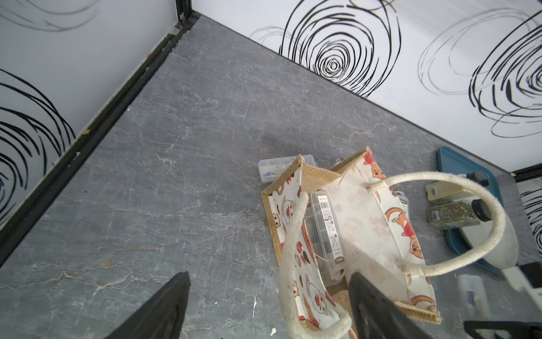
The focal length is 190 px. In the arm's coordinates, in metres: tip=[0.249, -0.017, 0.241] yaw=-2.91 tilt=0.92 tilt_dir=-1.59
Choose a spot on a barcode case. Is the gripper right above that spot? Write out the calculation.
Barcode case: at (324, 232)
Where the gripper would land: (224, 265)
Gap right in the picture ≈ 0.165 m
Gap up in the picture ≈ 0.049 m
Picture right, in the arm's axes = (cos(yaw), sin(yaw)) = (cos(-2.91), sin(-2.91)) = (-0.973, -0.230)
Picture up, in the arm's axes = (-sin(yaw), cos(yaw)) = (0.230, -0.973)
Move = gap right · picture right + gap up · picture up = 0.165 · (-0.973, -0.230) + 0.049 · (0.230, -0.973) = (-0.149, -0.086) m
Goal = tip + move = (0.249, -0.017) + (-0.149, -0.086) = (0.100, -0.103) m
Length of the move = √((-0.149)² + (-0.086)²) = 0.172 m
Lined up (within 0.02 m)? 0.172 ≥ 0.02, so no
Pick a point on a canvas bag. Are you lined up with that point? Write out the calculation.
Canvas bag: at (366, 234)
Where the gripper would land: (224, 265)
Gap right in the picture ≈ 0.221 m
Gap up in the picture ≈ 0.041 m
Picture right, in the arm's axes = (cos(yaw), sin(yaw)) = (cos(-2.91), sin(-2.91)) = (-0.973, -0.230)
Picture up, in the arm's axes = (-sin(yaw), cos(yaw)) = (0.230, -0.973)
Move = gap right · picture right + gap up · picture up = 0.221 · (-0.973, -0.230) + 0.041 · (0.230, -0.973) = (-0.206, -0.091) m
Goal = tip + move = (0.249, -0.017) + (-0.206, -0.091) = (0.043, -0.108) m
Length of the move = √((-0.206)² + (-0.091)²) = 0.225 m
Lined up (within 0.02 m)? 0.225 ≥ 0.02, so no
